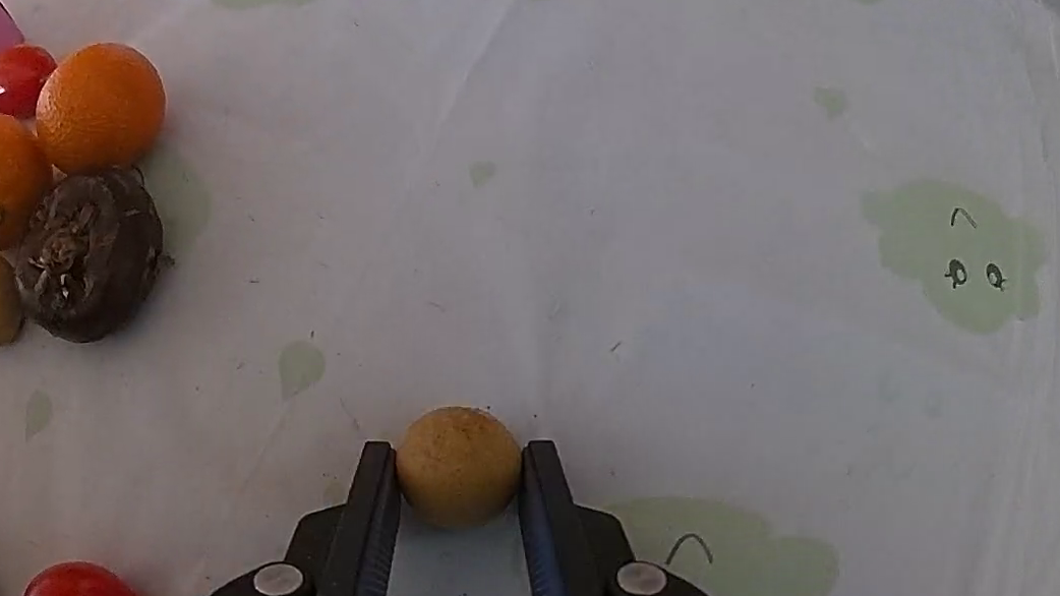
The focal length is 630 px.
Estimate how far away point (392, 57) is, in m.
0.168
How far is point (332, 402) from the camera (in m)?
0.131
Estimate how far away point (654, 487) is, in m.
0.117
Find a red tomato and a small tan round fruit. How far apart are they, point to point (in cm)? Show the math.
Red tomato: pixel (72, 587), depth: about 9.9 cm
Small tan round fruit: pixel (457, 458), depth: about 10.8 cm
Gap across the image: about 8.3 cm
Depth gap = 10.8 - 9.9 = 0.9 cm
Distance = sqrt(gap across the image^2 + depth gap^2) = sqrt(8.3^2 + 0.9^2) = 8.3 cm
